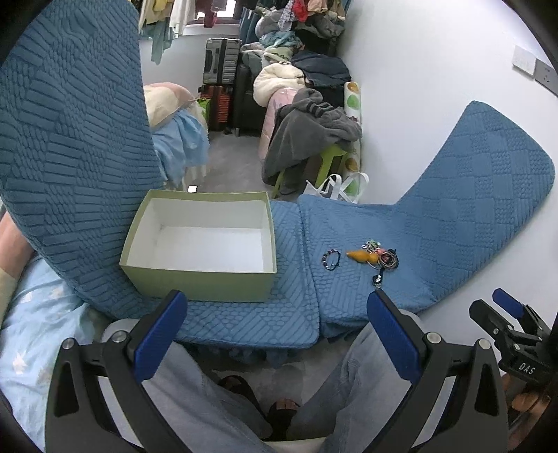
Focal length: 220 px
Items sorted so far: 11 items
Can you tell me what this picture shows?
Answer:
A wide-angle view past black gripper fingers shows an empty pale box and a few small accessories on a blue quilted surface, with a heap of clothes in the room behind.
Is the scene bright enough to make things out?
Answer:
Yes, the scene is well lit and easy to make out.
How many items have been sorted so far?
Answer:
11 items
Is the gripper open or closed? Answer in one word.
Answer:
Open
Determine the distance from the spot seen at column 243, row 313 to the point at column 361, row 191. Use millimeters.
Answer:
692 mm
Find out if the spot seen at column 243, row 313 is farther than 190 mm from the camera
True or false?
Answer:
true
